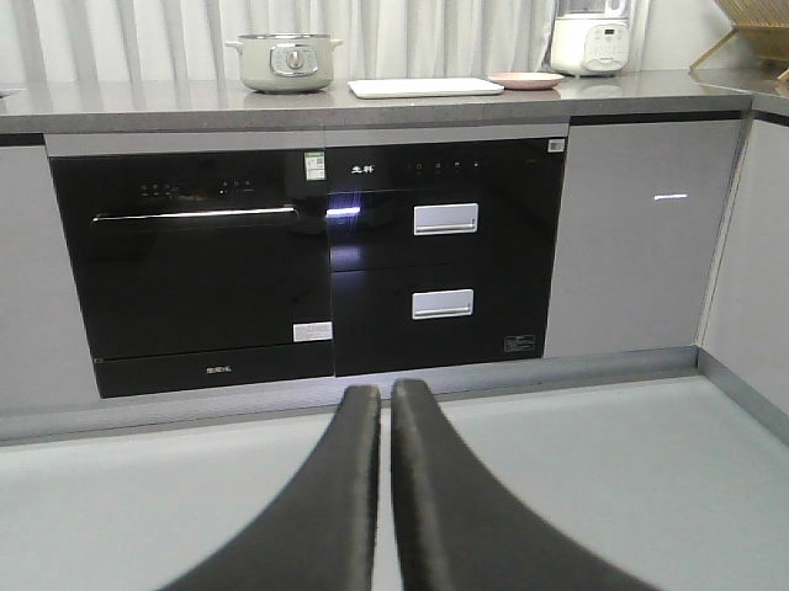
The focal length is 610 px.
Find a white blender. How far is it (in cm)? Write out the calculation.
Pixel: (589, 46)
Opposite edges: (552, 36), (629, 38)
Size in the image = √((629 - 552)² + (38 - 36)²) = 77 px
True size ≈ 22.7 cm
Distance = focal length × true size / size in the image = 610 × 22.7 / 77 = 179.8 cm
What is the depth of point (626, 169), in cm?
153.0
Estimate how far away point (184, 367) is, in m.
1.548
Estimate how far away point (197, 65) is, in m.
1.867
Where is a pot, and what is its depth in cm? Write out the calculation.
Pixel: (291, 62)
Opposite edges: (284, 35), (284, 91)
Size in the image = 91 - 35 = 56 px
True size ≈ 13.2 cm
Distance = focal length × true size / size in the image = 610 × 13.2 / 56 = 143.8 cm
